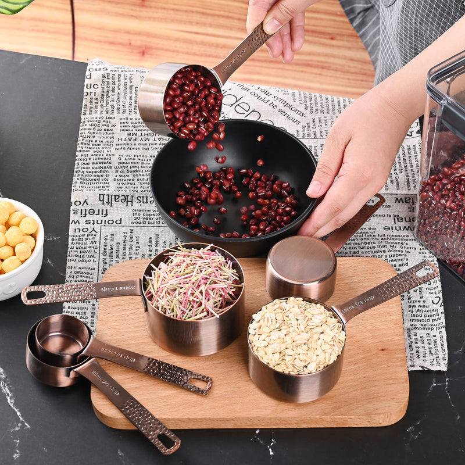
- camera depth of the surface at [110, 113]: 0.980 m
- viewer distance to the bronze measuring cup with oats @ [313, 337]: 0.693 m
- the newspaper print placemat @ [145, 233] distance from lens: 0.875 m
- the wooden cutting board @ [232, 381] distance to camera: 0.732 m
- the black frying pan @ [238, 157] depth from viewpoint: 0.912 m
